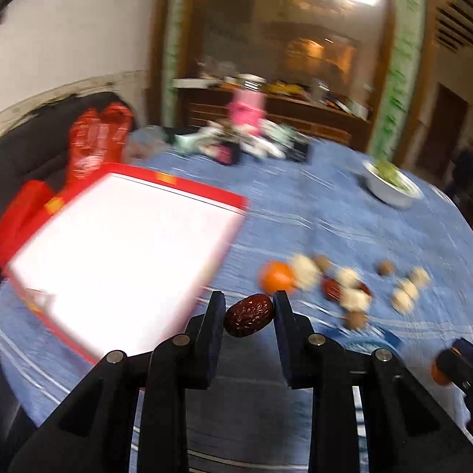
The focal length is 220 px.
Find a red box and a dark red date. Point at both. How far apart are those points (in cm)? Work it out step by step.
Red box: pixel (201, 191), depth ≈ 32.0 cm
Dark red date: pixel (249, 314), depth ≈ 10.7 cm
Difference across the image ≈ 12.8 cm
Depth difference = 32.0 - 10.7 = 21.3 cm
Total distance = √(difference across the image² + depth difference²) = √(12.8² + 21.3²) = 24.9 cm
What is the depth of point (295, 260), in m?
0.24
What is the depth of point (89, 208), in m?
0.28
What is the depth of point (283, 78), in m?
1.13
